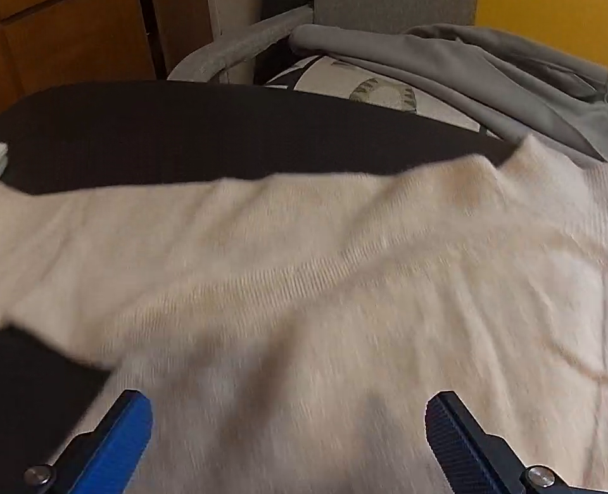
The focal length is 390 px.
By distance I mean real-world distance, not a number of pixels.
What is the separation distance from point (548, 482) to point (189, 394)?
14.2 centimetres

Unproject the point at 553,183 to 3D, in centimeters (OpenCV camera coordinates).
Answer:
(19.7, -5.4, 26.2)

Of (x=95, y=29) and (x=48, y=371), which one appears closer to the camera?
(x=48, y=371)

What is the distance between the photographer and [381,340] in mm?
172

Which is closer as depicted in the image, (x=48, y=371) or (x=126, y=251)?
(x=48, y=371)

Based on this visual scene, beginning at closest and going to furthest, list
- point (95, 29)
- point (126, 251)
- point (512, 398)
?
point (512, 398), point (126, 251), point (95, 29)

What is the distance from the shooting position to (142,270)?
0.741 ft

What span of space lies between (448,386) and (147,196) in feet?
0.804

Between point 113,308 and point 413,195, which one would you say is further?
point 413,195

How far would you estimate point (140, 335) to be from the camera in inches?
7.28

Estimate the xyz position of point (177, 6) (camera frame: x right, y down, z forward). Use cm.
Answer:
(-38.8, -78.0, 103.1)

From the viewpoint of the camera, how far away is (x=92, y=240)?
0.254 m

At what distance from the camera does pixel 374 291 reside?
0.193 m

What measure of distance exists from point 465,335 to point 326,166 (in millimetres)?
179

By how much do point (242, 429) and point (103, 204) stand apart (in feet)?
0.727

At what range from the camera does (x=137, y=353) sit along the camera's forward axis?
0.177 m

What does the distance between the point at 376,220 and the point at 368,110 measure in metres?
0.190

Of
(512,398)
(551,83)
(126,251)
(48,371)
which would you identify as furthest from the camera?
(551,83)

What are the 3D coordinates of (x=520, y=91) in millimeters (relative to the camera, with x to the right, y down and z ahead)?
(365, -270, 550)

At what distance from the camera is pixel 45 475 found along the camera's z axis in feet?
0.199

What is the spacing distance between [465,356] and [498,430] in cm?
3.9

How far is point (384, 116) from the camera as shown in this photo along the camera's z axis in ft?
1.205

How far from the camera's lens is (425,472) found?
129 mm
